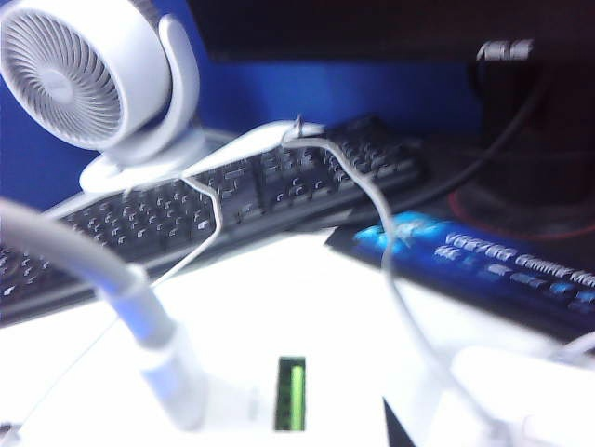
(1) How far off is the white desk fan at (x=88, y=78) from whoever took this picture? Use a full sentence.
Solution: As far as I can tell, the white desk fan at (x=88, y=78) is 21.5 inches from the camera.
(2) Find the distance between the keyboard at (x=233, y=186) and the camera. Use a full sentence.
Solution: From where the picture was taken, the keyboard at (x=233, y=186) is about 16.7 inches away.
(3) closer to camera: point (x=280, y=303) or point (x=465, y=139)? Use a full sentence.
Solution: Comparing point (x=280, y=303) and point (x=465, y=139), the smaller distance from the camera belongs to point (x=280, y=303).
